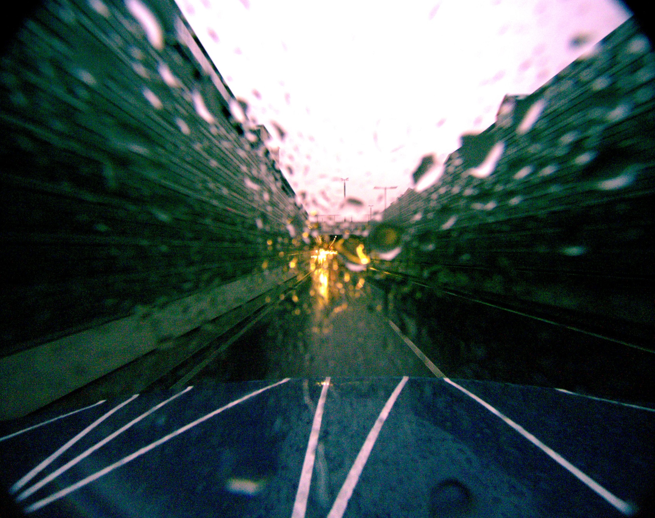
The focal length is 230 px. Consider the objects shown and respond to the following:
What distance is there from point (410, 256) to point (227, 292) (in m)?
12.9

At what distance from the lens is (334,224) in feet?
109

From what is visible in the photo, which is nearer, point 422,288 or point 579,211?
point 579,211

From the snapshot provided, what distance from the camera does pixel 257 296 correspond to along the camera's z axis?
28.6ft

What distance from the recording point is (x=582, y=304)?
16.0 feet

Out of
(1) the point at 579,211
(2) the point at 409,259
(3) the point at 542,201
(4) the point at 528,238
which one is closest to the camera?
(1) the point at 579,211

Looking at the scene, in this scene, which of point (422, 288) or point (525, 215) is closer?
point (525, 215)

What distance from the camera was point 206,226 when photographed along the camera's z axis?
5.24m

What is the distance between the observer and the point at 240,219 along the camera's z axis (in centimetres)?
727

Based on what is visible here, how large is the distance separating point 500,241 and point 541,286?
2.08 m

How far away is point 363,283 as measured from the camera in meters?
14.5

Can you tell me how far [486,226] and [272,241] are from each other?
8.89 m

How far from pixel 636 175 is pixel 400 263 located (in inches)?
558

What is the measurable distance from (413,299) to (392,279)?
37.9 feet

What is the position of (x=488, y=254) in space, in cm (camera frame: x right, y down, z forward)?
(556, -25, 802)

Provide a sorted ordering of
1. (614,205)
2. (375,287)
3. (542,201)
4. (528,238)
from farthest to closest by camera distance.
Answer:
(375,287)
(528,238)
(542,201)
(614,205)

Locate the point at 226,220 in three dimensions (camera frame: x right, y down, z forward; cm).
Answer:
(-279, -111, 625)

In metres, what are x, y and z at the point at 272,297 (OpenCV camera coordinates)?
(-2.33, 1.48, 9.52)

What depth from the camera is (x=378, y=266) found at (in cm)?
2596

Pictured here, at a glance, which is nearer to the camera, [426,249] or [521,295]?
[521,295]

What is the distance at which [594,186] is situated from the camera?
15.6 ft

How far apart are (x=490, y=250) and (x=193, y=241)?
8976mm

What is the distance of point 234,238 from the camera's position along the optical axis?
6.80 m
